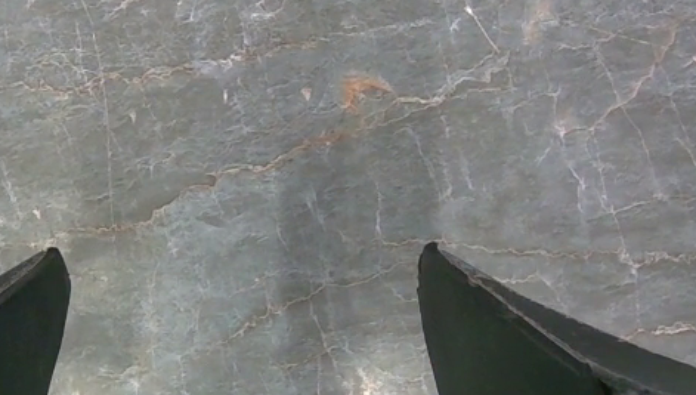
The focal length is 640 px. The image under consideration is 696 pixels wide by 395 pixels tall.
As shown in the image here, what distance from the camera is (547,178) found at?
26.4cm

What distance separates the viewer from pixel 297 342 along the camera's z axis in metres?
0.255

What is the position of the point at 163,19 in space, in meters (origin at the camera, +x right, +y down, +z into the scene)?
(-0.078, -0.075, 0.260)

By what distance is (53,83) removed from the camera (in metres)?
0.256

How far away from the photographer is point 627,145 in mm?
266

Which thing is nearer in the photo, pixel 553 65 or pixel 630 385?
pixel 630 385

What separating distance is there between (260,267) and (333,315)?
0.113 ft

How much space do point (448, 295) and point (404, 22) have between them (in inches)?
6.27

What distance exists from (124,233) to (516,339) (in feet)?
0.631

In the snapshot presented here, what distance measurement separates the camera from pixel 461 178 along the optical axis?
10.32 inches

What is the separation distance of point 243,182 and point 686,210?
0.171 metres

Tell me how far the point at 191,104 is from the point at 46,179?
6.9 centimetres

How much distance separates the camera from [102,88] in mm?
257

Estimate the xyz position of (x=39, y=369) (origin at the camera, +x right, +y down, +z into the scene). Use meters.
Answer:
(-0.062, 0.035, 0.121)

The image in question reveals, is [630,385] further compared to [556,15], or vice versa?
[556,15]

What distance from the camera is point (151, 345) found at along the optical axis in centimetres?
25.1

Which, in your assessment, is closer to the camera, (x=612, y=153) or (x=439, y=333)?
(x=439, y=333)

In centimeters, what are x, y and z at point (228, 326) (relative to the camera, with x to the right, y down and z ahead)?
(-4.9, 5.2, 25.3)

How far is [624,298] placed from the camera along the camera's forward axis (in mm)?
262

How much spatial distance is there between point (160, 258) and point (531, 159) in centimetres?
15.3

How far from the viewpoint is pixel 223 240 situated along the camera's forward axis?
0.838ft

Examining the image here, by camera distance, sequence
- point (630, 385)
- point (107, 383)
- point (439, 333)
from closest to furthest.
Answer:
point (630, 385) → point (439, 333) → point (107, 383)

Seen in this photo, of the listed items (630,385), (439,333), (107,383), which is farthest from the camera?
(107,383)
